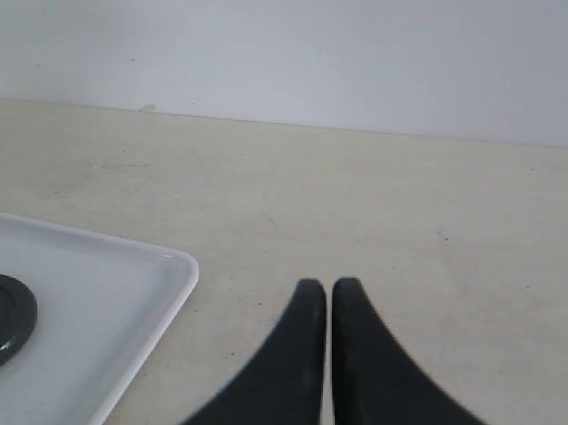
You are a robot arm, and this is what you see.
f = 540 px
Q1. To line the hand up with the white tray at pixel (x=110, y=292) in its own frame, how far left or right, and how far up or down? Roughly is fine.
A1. Left by 16 cm and down by 14 cm

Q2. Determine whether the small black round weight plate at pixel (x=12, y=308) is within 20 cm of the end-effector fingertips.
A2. No

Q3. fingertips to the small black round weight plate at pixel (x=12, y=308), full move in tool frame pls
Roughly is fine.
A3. Left by 20 cm, down by 13 cm and forward by 19 cm

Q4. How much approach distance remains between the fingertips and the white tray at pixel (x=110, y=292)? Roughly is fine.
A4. 23 cm

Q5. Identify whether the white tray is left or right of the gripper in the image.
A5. Left

